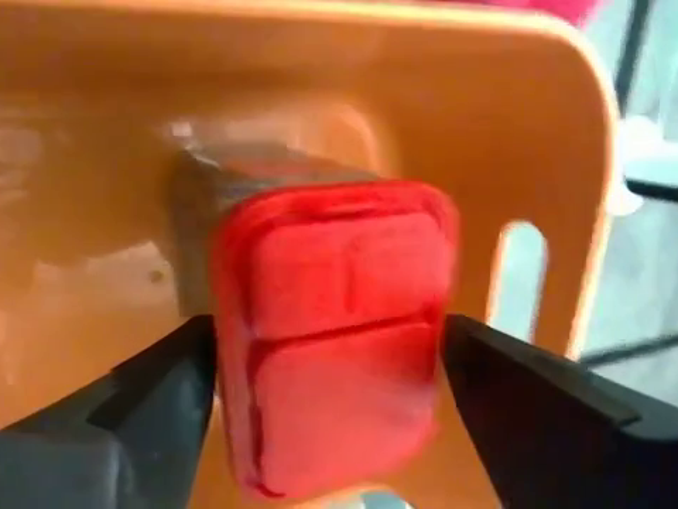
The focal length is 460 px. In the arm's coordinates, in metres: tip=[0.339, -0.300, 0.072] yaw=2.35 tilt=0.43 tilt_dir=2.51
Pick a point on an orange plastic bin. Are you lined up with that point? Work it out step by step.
Orange plastic bin: at (19, 168)
Spot straight below the gripper: (339, 335)
Offset right in the picture ≈ -0.069 m
Offset up in the picture ≈ 0.036 m
Picture right, in the arm's axes = (cos(yaw), sin(yaw)) = (cos(2.35), sin(2.35)) = (-0.703, 0.711)
Picture up, in the arm's axes = (-sin(yaw), cos(yaw)) = (-0.711, -0.703)
Move = offset right × picture right + offset up × picture up = -0.069 × (-0.703, 0.711) + 0.036 × (-0.711, -0.703) = (0.023, -0.074) m
Target = tip + move = (0.339, -0.300) + (0.023, -0.074) = (0.362, -0.374) m
Length of the move = √(0.023² + (-0.074)²) = 0.077 m
Lined up (within 0.02 m)? 0.077 ≥ 0.02, so no
